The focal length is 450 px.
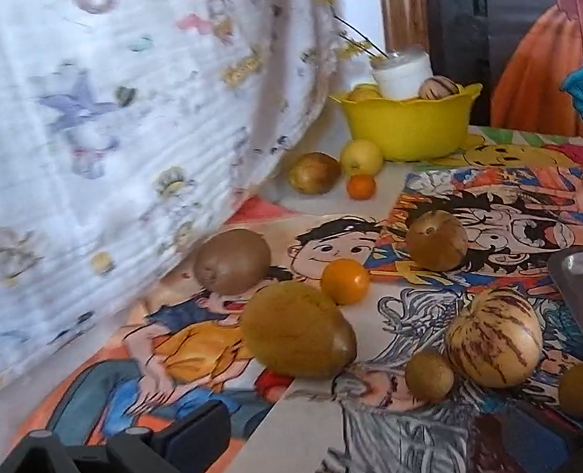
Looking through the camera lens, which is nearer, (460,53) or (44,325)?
(44,325)

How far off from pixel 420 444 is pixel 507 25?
90.6cm

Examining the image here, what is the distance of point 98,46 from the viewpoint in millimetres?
242

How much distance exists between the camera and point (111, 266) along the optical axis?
0.268 m

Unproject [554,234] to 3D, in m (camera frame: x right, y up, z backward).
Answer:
(0.242, 0.008, -0.361)

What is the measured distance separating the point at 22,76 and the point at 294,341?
213mm

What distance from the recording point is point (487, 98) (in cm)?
87.5

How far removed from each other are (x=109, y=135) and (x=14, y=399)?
0.570 feet

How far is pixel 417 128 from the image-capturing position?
55.1cm

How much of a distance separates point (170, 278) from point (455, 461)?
275mm

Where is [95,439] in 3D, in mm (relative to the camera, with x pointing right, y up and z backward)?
(-116, -109, -216)

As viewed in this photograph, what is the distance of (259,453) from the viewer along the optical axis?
0.634 ft

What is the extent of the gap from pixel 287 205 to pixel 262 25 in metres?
0.208

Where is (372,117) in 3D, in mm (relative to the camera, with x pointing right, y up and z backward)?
(103, 160, -567)

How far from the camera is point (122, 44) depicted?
25.7 centimetres

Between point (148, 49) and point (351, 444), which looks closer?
point (351, 444)

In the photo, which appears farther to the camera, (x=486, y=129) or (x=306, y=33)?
(x=486, y=129)

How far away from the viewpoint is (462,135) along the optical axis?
1.894ft

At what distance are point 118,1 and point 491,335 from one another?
0.981 feet

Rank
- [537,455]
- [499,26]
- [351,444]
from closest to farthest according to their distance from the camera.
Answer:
[537,455] < [351,444] < [499,26]

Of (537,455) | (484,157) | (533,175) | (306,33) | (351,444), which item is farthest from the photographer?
(484,157)

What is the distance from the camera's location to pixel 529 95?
832mm

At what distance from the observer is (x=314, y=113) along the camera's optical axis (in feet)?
1.839
